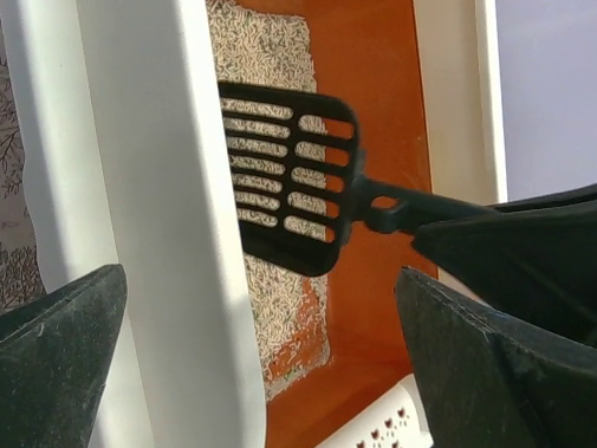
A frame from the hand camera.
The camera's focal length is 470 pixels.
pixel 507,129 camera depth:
27.0 inches
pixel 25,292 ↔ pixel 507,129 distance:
25.7 inches
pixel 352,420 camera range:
12.7 inches
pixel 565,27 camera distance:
24.2 inches
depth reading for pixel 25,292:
10.0 inches
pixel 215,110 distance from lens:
5.8 inches
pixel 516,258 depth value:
8.0 inches
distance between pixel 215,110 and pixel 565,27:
25.0 inches
